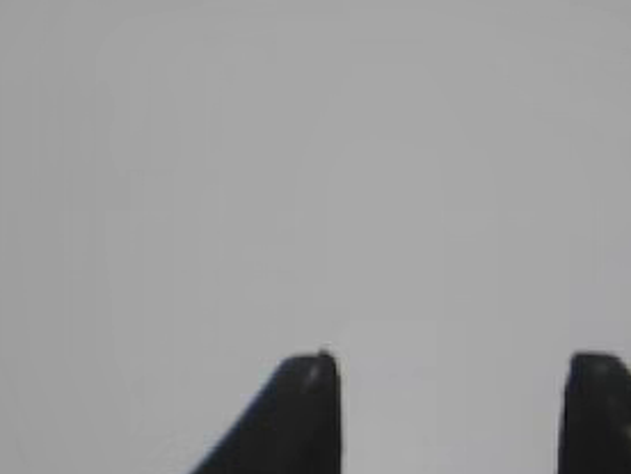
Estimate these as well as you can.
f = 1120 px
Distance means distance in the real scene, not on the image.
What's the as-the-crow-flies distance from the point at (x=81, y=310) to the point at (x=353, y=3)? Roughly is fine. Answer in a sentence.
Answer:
Measured point to point, the point at (x=81, y=310) and the point at (x=353, y=3) are 16 cm apart.
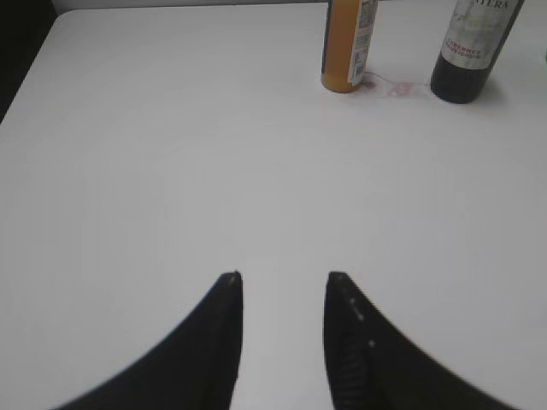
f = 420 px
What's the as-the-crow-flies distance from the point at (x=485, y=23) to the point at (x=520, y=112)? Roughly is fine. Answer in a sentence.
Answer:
Measured point to point, the point at (x=485, y=23) and the point at (x=520, y=112) are 12 cm apart.
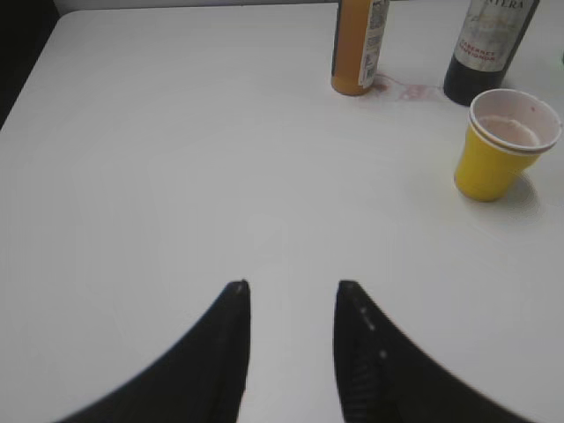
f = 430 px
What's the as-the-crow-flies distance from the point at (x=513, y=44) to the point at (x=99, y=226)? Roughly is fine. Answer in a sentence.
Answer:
Measured point to point, the point at (x=513, y=44) and the point at (x=99, y=226) are 43 cm apart.
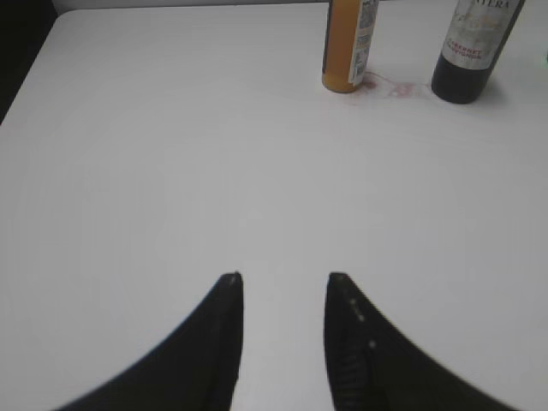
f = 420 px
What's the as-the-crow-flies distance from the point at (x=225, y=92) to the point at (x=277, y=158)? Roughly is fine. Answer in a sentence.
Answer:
Measured point to point, the point at (x=225, y=92) and the point at (x=277, y=158) are 13 cm apart.
